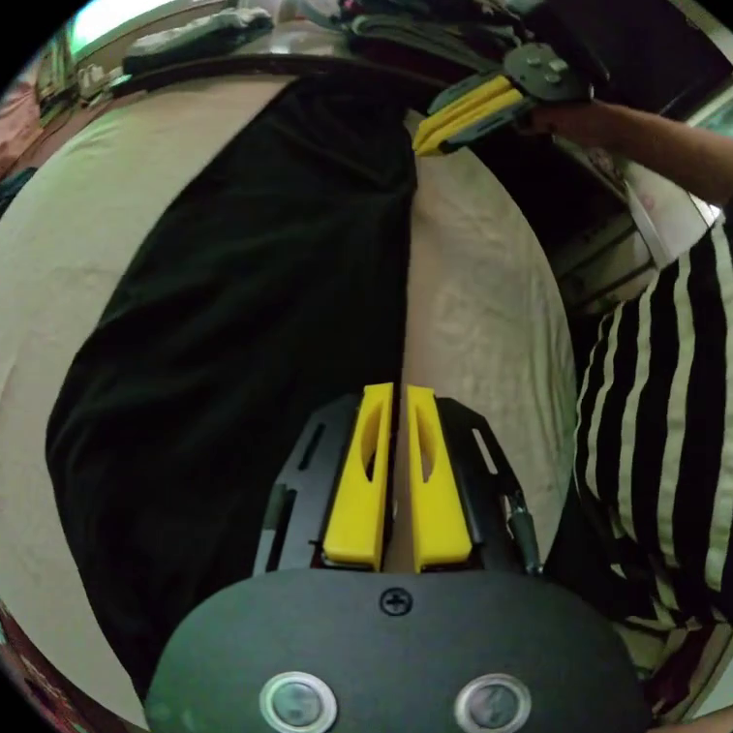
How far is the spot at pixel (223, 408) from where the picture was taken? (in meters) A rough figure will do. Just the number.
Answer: 0.19
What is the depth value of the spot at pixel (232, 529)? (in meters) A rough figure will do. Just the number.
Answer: 0.16
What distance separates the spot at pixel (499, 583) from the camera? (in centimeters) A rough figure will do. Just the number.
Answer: 4
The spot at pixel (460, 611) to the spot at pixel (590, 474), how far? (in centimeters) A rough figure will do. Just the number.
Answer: 30
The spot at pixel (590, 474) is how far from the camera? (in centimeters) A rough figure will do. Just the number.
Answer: 22
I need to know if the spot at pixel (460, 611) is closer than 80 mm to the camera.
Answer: yes
